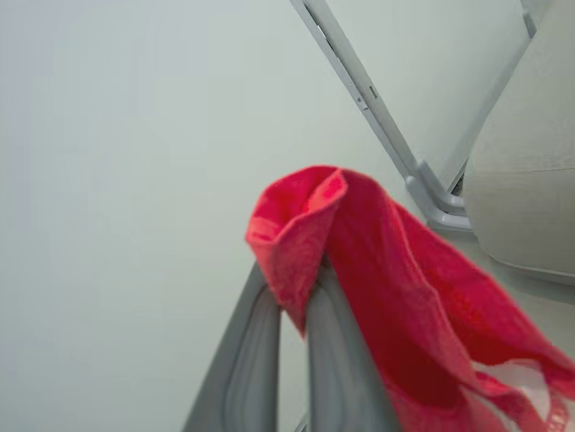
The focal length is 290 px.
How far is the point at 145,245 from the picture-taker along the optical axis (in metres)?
0.46

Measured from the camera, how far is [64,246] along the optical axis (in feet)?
1.30

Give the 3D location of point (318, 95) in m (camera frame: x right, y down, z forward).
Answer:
(0.067, -0.251, 0.629)

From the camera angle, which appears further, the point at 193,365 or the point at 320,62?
the point at 320,62

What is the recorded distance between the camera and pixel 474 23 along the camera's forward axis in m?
0.85

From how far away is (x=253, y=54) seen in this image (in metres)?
0.54

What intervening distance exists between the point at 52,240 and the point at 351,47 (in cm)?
66.5

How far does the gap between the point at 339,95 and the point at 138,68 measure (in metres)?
0.41

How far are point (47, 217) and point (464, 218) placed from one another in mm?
895

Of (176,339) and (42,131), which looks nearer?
(42,131)

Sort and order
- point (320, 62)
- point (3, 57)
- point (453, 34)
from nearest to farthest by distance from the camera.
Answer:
point (3, 57)
point (320, 62)
point (453, 34)

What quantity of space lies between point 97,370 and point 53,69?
0.43m

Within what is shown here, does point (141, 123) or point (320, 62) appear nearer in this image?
point (141, 123)

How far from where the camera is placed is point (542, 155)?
0.45m

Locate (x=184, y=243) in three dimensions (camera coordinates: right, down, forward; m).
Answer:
(-0.172, 0.046, 0.490)

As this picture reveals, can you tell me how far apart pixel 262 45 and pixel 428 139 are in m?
0.50

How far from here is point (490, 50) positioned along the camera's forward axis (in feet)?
2.93

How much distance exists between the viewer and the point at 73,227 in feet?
1.32

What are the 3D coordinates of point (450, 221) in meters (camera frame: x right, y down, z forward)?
(0.445, 0.014, 0.802)

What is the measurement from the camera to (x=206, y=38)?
49.3 centimetres

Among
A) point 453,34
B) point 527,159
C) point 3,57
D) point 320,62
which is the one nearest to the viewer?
point 3,57

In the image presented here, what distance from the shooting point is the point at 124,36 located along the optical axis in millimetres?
426

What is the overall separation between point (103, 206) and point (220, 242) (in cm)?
19.0
